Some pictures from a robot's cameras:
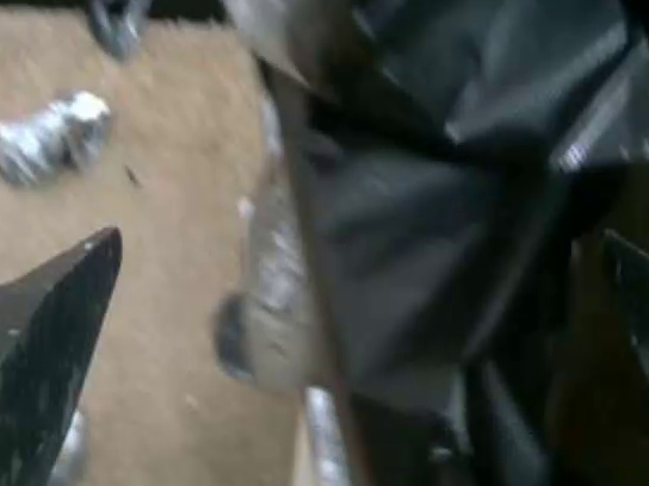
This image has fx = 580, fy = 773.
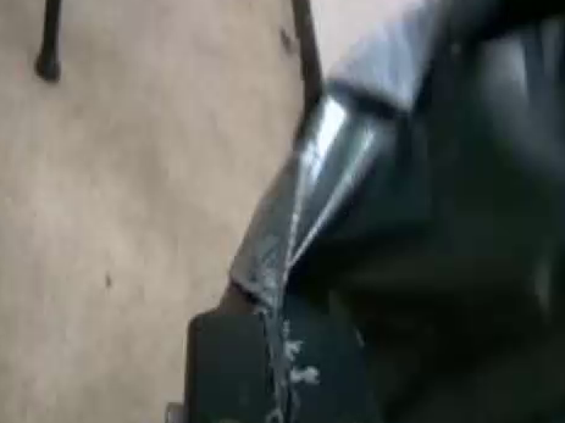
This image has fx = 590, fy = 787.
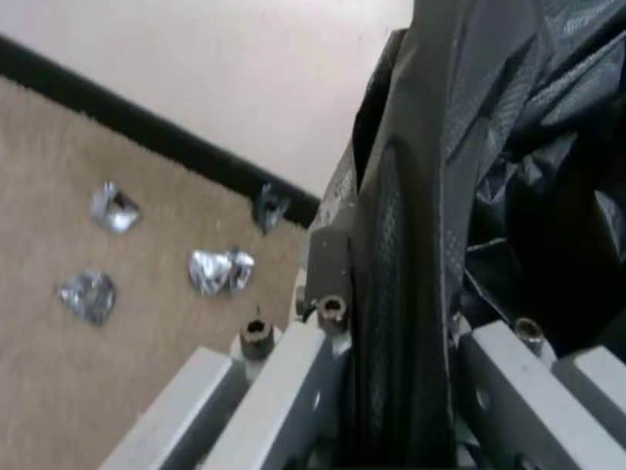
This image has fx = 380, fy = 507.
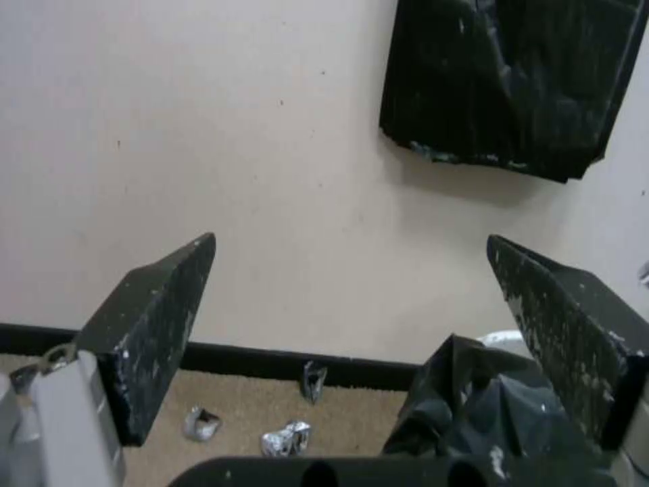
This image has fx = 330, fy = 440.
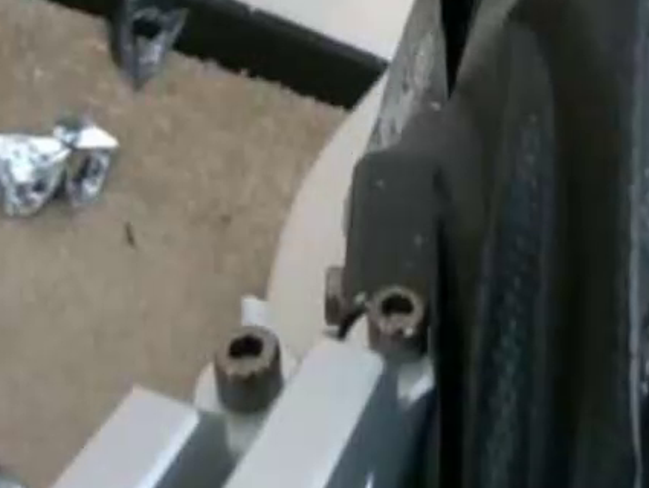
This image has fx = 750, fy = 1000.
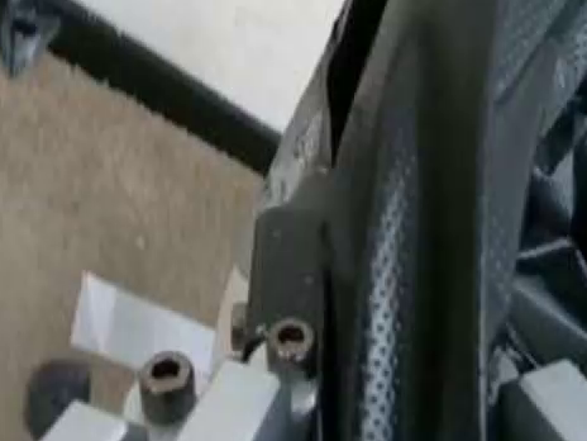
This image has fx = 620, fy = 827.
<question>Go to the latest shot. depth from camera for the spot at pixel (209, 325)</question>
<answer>The spot at pixel (209, 325) sits about 0.609 metres away.</answer>
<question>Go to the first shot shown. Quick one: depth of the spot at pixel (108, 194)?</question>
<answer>The depth is 0.464 metres.</answer>
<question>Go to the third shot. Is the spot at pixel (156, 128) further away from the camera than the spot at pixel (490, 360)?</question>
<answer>Yep.</answer>
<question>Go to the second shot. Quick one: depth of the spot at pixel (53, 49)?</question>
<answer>It's about 0.792 metres away.</answer>
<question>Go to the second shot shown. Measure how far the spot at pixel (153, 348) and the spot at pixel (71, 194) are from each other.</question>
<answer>Straight line: 0.184 metres.</answer>
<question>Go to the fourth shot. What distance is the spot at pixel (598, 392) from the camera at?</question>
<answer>That's 0.075 metres.</answer>
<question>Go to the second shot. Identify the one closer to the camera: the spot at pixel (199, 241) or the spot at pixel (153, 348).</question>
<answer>the spot at pixel (153, 348)</answer>
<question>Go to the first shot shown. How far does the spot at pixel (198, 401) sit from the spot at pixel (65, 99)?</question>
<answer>Just about 0.234 metres.</answer>
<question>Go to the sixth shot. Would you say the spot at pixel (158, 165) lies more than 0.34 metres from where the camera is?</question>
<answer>Yep.</answer>
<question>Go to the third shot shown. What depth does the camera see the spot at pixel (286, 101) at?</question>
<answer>Roughly 0.525 metres from the viewpoint.</answer>
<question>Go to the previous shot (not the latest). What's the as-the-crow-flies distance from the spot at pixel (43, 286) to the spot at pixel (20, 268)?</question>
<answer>Best guess: 0.018 metres.</answer>
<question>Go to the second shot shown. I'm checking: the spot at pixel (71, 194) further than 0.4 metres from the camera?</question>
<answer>Yep.</answer>
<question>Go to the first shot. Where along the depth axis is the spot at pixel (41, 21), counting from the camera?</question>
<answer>The spot at pixel (41, 21) sits about 0.529 metres away.</answer>
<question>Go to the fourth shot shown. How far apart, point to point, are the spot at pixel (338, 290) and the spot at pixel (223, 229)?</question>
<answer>Around 0.231 metres, point to point.</answer>
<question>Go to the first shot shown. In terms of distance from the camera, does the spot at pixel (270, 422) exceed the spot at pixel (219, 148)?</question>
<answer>Nope.</answer>
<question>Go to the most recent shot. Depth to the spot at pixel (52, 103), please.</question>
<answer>It's about 0.588 metres away.</answer>
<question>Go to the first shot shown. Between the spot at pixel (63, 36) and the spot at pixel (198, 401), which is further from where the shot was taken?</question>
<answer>The more distant is the spot at pixel (63, 36).</answer>
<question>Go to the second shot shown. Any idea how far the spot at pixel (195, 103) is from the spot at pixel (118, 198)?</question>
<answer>About 0.263 metres, straight-line.</answer>
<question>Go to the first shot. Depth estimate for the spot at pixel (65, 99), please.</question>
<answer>Its depth is about 0.491 metres.</answer>
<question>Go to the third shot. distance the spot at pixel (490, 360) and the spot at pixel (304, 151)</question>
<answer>Roughly 0.506 metres in a straight line.</answer>
